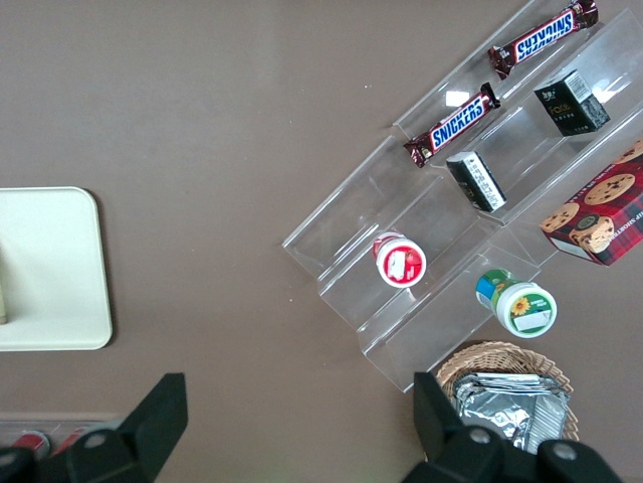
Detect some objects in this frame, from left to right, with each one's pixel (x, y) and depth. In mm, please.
1. white red jar: [400, 262], 415 mm
2. clear plastic organizer: [403, 333], 542 mm
3. chocolate candy bar: [426, 145], 506 mm
4. round wicker basket: [505, 357], 617 mm
5. white green jar: [526, 310], 369 mm

